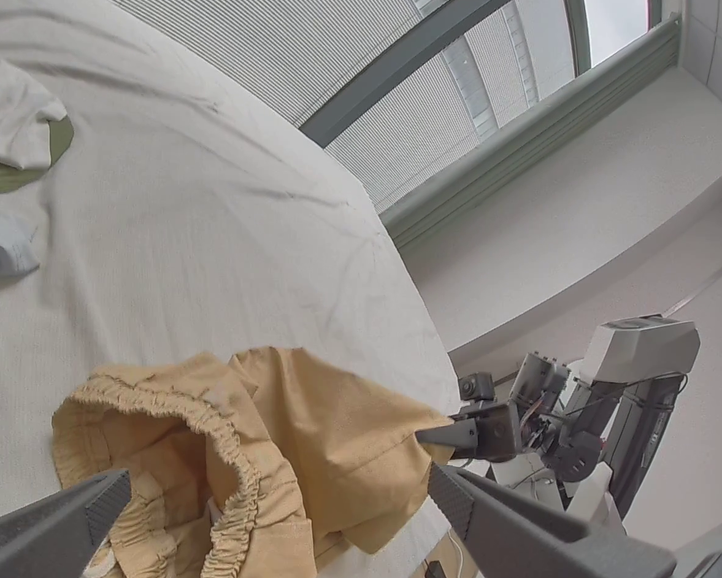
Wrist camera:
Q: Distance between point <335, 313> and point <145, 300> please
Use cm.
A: 35.9 cm.
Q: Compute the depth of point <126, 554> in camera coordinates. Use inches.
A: 4.6 in.
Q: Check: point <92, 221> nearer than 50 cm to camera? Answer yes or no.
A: Yes.
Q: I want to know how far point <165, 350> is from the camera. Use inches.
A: 9.9 in.
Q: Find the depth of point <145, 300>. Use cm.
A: 25.8 cm.
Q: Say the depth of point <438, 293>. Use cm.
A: 216.2 cm.
